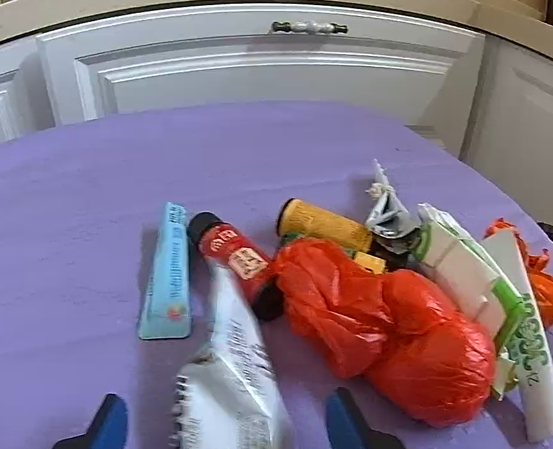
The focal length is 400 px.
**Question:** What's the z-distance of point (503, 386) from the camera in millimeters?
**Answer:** ~130 mm.

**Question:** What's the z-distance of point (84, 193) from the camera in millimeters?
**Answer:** ~256 mm.

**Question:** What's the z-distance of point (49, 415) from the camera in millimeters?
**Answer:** ~121 mm.

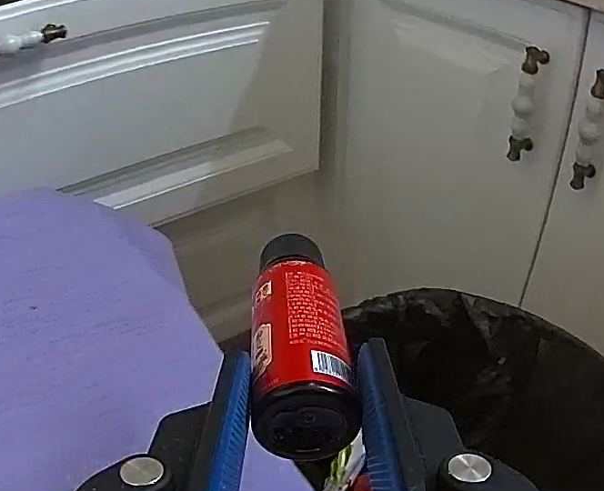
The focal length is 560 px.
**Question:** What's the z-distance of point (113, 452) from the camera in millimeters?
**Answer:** ~201 mm.

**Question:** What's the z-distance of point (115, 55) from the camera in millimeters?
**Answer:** ~540 mm.

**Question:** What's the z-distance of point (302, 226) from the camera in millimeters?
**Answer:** ~895 mm.

